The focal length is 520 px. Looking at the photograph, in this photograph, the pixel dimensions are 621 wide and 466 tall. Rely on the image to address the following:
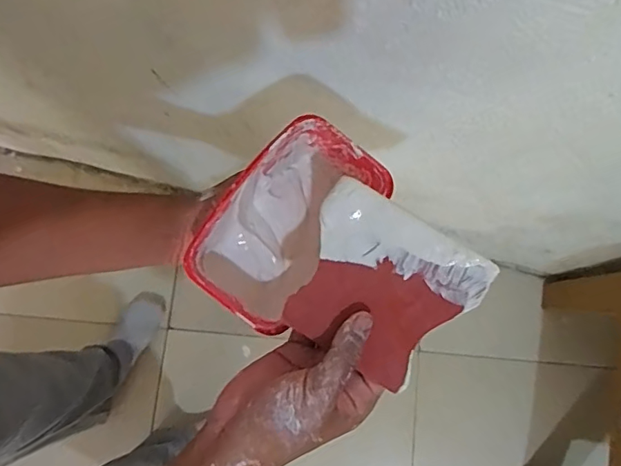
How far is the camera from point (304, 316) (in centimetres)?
36.0

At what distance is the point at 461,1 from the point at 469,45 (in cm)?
5.8

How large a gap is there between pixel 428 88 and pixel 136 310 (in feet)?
3.239

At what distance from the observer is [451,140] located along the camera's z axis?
0.633m

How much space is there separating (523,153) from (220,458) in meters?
0.491

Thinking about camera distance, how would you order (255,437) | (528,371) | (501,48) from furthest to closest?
(528,371) → (501,48) → (255,437)

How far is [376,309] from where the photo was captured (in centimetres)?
35.2

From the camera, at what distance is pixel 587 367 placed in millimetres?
1137

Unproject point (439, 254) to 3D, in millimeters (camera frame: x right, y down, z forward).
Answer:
(87, 14, 344)

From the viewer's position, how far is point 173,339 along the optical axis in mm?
1263

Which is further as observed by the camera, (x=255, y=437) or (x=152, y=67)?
(x=152, y=67)

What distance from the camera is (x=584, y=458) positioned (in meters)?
1.104

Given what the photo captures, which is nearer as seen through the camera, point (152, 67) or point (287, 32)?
point (287, 32)

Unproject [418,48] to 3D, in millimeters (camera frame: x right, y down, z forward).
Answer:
(99, -169, 469)

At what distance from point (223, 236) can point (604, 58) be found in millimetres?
343

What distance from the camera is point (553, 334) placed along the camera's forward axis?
1.187 m

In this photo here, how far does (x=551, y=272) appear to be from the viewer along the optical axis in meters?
1.145

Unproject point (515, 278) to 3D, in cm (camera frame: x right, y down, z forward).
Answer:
(50.2, 11.1, 124.4)

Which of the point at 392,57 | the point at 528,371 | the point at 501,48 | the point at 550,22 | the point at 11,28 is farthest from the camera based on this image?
the point at 528,371

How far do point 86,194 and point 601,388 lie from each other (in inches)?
47.84

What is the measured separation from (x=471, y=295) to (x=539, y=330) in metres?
0.945

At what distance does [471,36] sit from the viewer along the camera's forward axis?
0.431 meters

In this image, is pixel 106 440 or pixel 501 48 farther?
pixel 106 440
